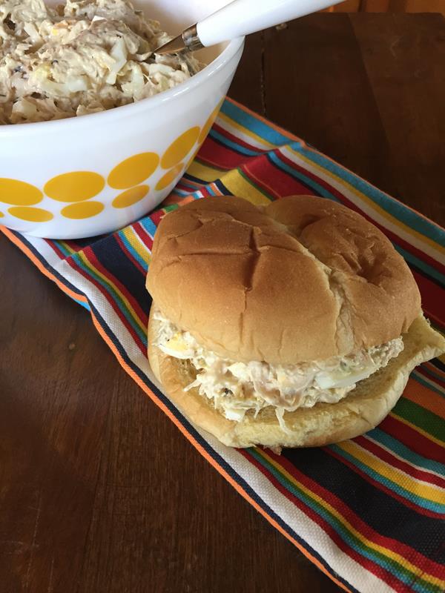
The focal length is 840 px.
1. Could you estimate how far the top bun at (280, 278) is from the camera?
32.0 cm.
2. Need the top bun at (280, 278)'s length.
10.5 cm.
